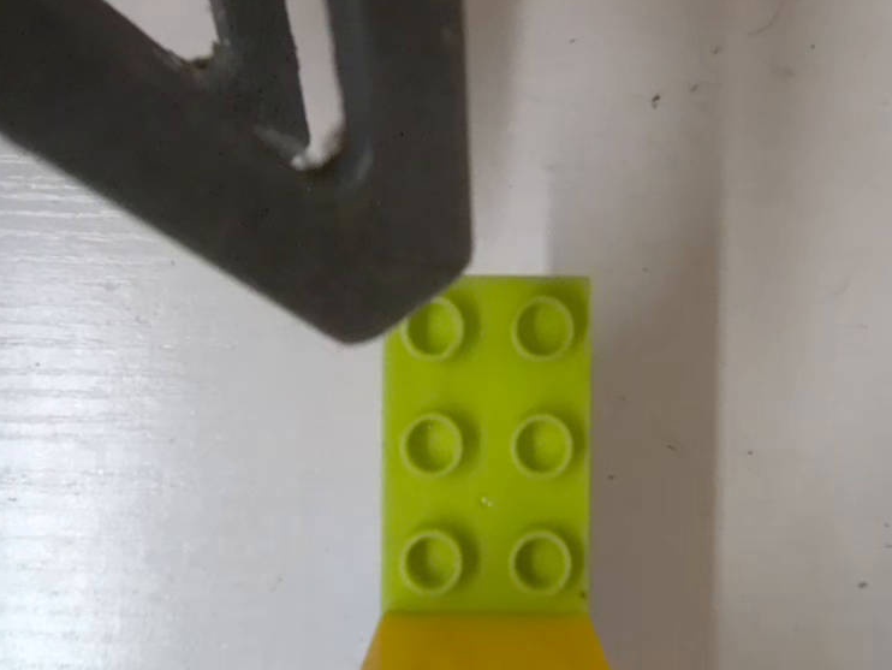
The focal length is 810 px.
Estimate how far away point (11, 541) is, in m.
0.18
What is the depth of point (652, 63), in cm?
18.4
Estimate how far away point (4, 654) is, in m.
0.18
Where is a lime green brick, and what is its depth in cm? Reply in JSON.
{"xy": [493, 353], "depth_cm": 12.2}
